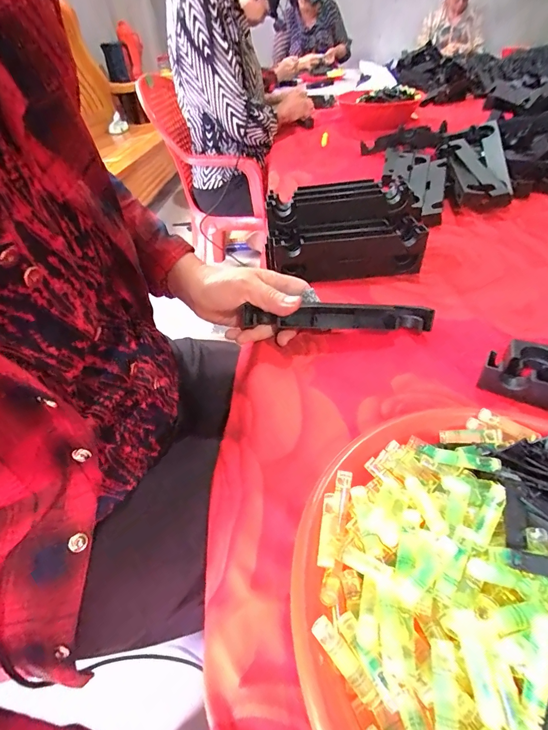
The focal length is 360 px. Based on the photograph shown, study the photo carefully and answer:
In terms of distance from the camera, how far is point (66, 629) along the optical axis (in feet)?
0.86

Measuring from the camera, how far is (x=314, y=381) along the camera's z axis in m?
0.34

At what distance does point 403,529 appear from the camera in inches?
8.23

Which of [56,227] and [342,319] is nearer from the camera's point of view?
[56,227]

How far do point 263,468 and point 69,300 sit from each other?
0.596 feet

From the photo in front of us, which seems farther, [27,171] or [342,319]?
[342,319]

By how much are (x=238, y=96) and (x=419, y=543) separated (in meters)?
0.99

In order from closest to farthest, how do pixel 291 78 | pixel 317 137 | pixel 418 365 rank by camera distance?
pixel 418 365 < pixel 317 137 < pixel 291 78

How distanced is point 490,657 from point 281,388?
226 mm

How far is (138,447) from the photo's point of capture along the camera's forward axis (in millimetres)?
317

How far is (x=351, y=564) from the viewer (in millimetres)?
207

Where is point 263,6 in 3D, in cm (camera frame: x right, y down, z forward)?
(-4.2, -144.7, 143.2)

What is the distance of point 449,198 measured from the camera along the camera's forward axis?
63.9cm

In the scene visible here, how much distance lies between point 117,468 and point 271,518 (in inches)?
5.66

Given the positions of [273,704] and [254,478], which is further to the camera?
[254,478]

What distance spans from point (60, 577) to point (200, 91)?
1018 millimetres

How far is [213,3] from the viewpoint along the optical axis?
0.77 meters

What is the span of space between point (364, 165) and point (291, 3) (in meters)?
1.81

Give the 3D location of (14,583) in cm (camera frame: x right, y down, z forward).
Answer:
(-18.4, 15.5, 25.2)

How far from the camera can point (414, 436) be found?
0.883 feet

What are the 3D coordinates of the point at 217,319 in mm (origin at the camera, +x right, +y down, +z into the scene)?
(-65, -51, 403)

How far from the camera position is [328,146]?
3.163 feet

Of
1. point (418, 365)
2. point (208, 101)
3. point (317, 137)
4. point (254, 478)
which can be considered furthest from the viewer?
point (317, 137)
